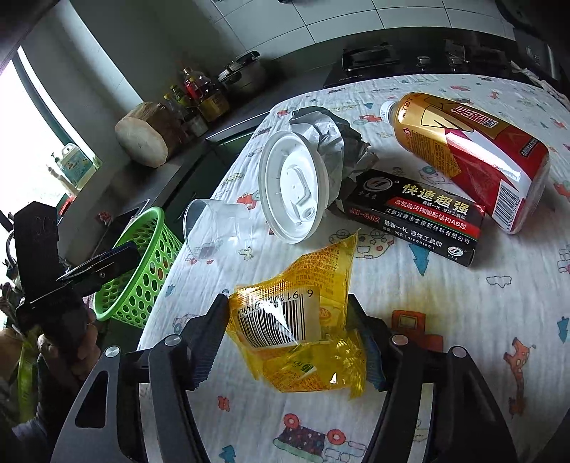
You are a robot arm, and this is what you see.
### Note to self: check how much farther the spot at pixel (324, 105) is from the camera than the spot at pixel (386, 224).
(A) 70.5 centimetres (B) 22.1 centimetres (C) 12.4 centimetres (D) 39.5 centimetres
(B) 22.1 centimetres

### What is the distance between the camera and the spot at pixel (371, 244)?
(A) 10.1 centimetres (B) 15.7 centimetres
(B) 15.7 centimetres

### Distance to the spot at pixel (141, 176) exceeds distance to the spot at pixel (362, 199) by how much?
(A) 136.4 centimetres (B) 244.7 centimetres (C) 76.1 centimetres (D) 42.4 centimetres
(C) 76.1 centimetres

### The spot at pixel (371, 244) from the spot at pixel (324, 105), distance?
(A) 21.5 centimetres (B) 55.5 centimetres (C) 34.5 centimetres
(C) 34.5 centimetres

### What's the distance to the spot at pixel (116, 369) from the camera position?
(A) 20.9 centimetres (B) 10.4 centimetres (C) 42.1 centimetres (D) 5.1 centimetres
(D) 5.1 centimetres

